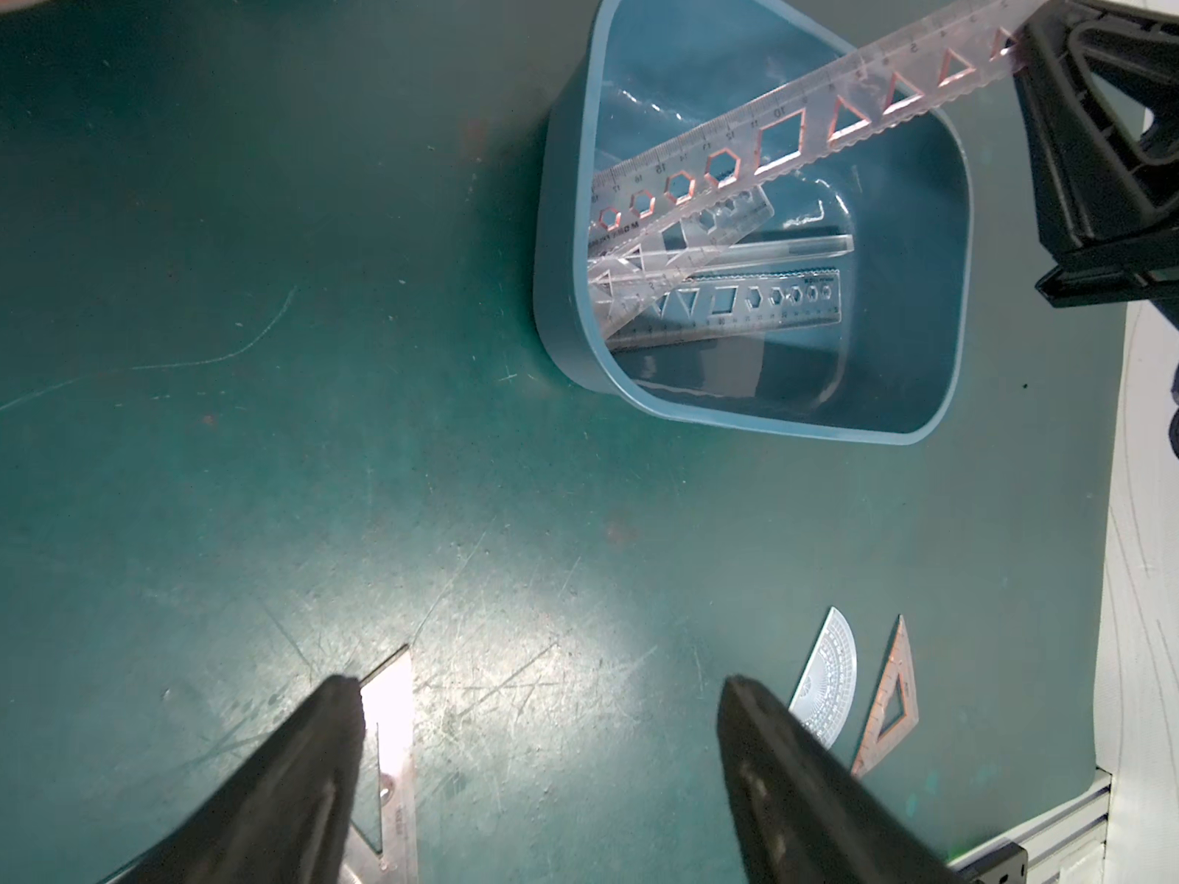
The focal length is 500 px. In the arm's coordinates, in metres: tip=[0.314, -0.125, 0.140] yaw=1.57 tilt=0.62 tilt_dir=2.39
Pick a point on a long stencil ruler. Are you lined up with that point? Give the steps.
Long stencil ruler: at (824, 114)
Where the gripper would land if it went straight down: (412, 548)
Error right in the image ≈ 0.138 m
Error up in the image ≈ 0.159 m
Image right, in the arm's axes = (cos(yaw), sin(yaw)) = (cos(1.57), sin(1.57)) = (0.001, 1.000)
Image up, in the arm's axes = (-sin(yaw), cos(yaw)) = (-1.000, 0.001)
Move = error right × image right + error up × image up = 0.138 × (0.001, 1.000) + 0.159 × (-1.000, 0.001) = (-0.159, 0.138) m
Target = tip + move = (0.314, -0.125) + (-0.159, 0.138) = (0.155, 0.013) m
Distance to move = √((-0.159)² + 0.138²) = 0.211 m
Lined up (within 0.02 m)? 0.211 ≥ 0.02, so no
